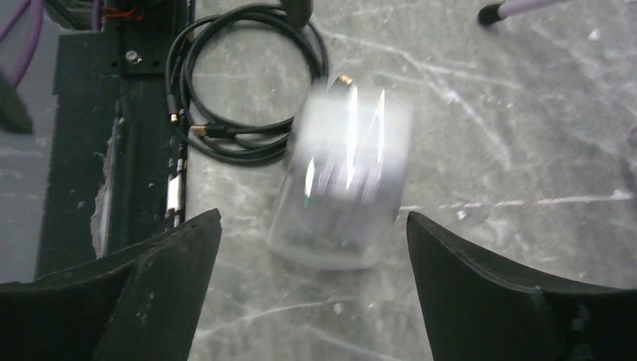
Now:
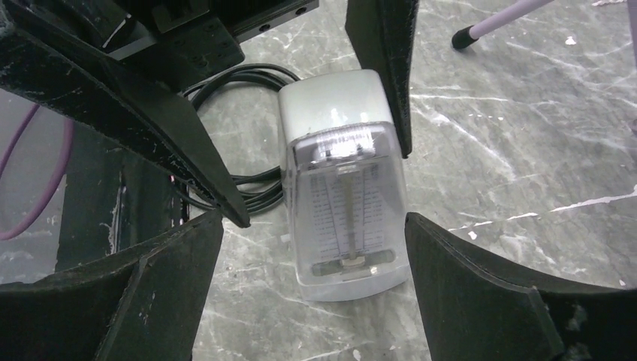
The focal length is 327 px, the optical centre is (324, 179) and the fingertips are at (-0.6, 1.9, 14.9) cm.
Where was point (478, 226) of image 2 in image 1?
[467, 207]
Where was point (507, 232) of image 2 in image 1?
[492, 217]
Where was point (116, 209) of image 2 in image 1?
[112, 140]
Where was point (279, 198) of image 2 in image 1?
[281, 155]
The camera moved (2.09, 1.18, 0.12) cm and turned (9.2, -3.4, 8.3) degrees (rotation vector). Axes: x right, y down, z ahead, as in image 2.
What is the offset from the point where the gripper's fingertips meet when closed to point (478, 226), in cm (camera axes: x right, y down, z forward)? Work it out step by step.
Match in image 1: (467, 207)
Lens distortion: small
Without the rotation = (467, 207) rotated by (-9.2, 3.4, -8.3) degrees = (501, 239)
Parallax in x = 501 - 478 = 23 px
Pixels from centre = 501 - 324 = 177 px
Depth = (focal length · move right - pixels from centre · move ahead) / parallax = (327 · 2.09 - 177 · 0.12) / 23 = (683.43 - 21.24) / 23 = 662.19 / 23 = 28.8 cm
Right of the camera = (x - centre x) · depth / focal length = (478 - 324) · 28.8 / 327 = 13.6 cm
Down from the camera = (y - centre y) · depth / focal length = (226 - 179) · 28.8 / 327 = 4.1 cm
Offset = (right, down, depth) - fingertips = (13.6, 4.1, 28.8) - (-0.6, 1.9, 14.9) = (14.2, 2.2, 13.9) cm
Between the fingers? no
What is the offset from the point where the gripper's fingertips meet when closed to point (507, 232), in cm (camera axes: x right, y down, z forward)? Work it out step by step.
Match in image 1: (492, 217)
Lens distortion: small
Without the rotation = (492, 217) rotated by (-9.2, 3.4, -8.3) degrees = (530, 246)
Parallax in x = 530 - 507 = 23 px
Pixels from centre = 530 - 324 = 206 px
Depth = (focal length · move right - pixels from centre · move ahead) / parallax = (327 · 2.09 - 206 · 0.12) / 23 = (683.43 - 24.72) / 23 = 658.71 / 23 = 28.6 cm
Right of the camera ≈ 16.2 cm
Down from the camera ≈ 4.7 cm
Offset = (right, down, depth) - fingertips = (16.2, 4.7, 28.6) - (-0.6, 1.9, 14.9) = (16.8, 2.8, 13.7) cm
Between the fingers? no
